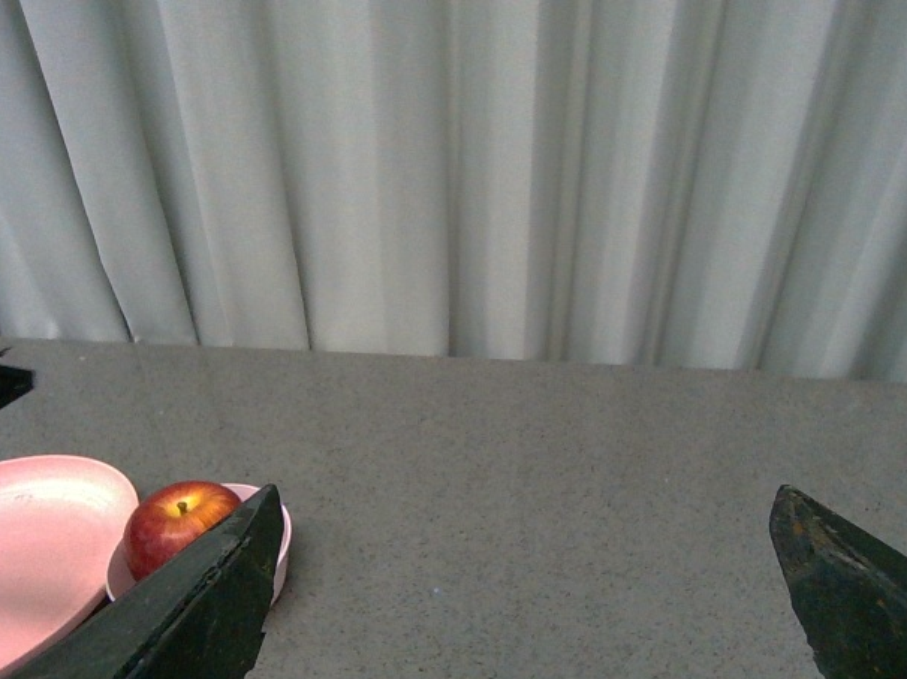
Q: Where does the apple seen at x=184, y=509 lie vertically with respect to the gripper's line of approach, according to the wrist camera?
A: Down 19.5 centimeters
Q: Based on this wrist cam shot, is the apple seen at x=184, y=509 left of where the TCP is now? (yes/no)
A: Yes
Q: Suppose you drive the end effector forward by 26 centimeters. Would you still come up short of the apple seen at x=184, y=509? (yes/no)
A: No
